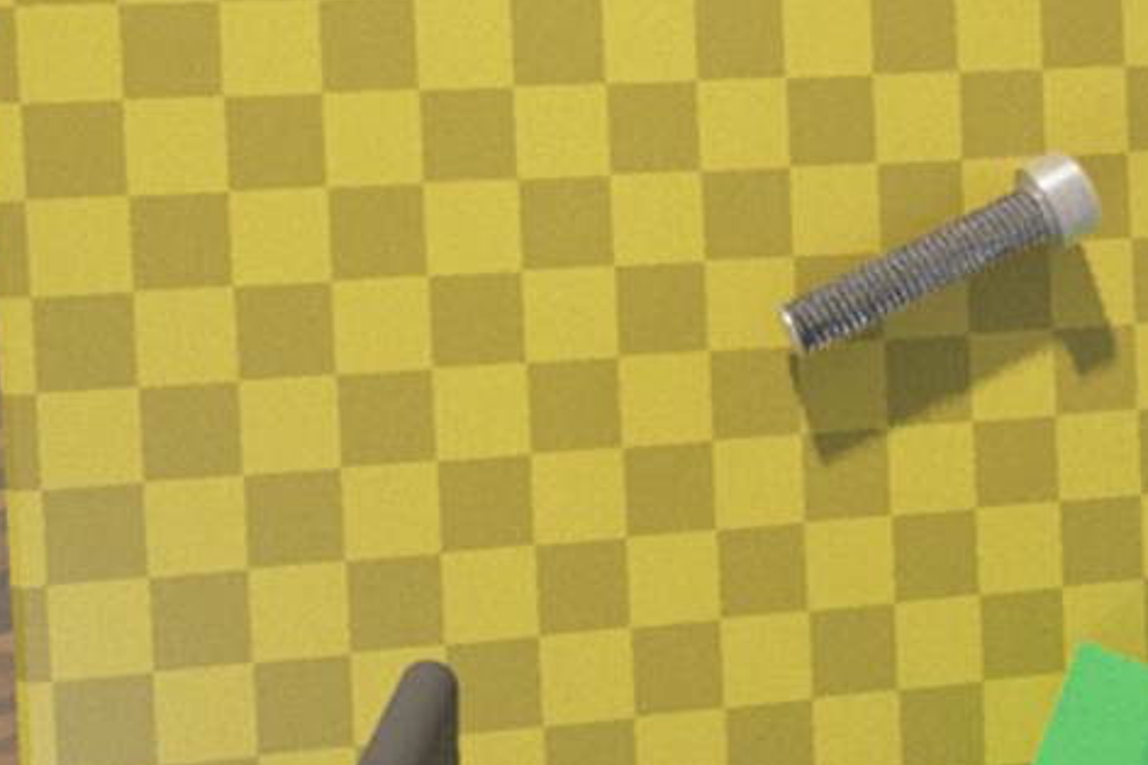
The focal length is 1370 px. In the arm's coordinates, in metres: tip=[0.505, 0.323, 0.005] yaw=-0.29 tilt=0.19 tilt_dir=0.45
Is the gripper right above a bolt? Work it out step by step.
Bolt: at (951, 252)
Where the gripper would land: (812, 601)
Offset right in the image ≈ 0.015 m
Offset up in the image ≈ 0.047 m
Image right, in the arm's axes = (cos(yaw), sin(yaw)) = (cos(-0.29), sin(-0.29)) = (0.958, -0.286)
Image up, in the arm's axes = (-sin(yaw), cos(yaw)) = (0.286, 0.958)
Move = offset right × image right + offset up × image up = 0.015 × (0.958, -0.286) + 0.047 × (0.286, 0.958) = (0.028, 0.041) m
Goal = tip + move = (0.505, 0.323) + (0.028, 0.041) = (0.533, 0.364) m
Distance to move = √(0.028² + 0.041²) = 0.050 m
Lined up (within 0.02 m)? 0.050 ≥ 0.02, so no
